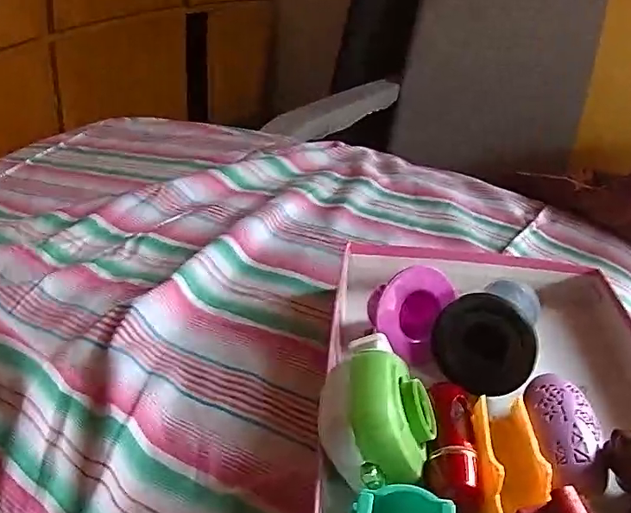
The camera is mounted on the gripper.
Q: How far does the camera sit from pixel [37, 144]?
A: 74.9 centimeters
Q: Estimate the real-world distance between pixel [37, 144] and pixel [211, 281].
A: 56.3 centimeters
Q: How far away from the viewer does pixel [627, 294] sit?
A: 37.8 centimeters
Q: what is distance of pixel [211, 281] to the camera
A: 37.4 centimeters
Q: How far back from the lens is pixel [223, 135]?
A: 69.3 centimeters
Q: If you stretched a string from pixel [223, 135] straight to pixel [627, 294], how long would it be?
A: 52.3 centimeters
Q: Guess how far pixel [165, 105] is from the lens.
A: 116.3 centimeters
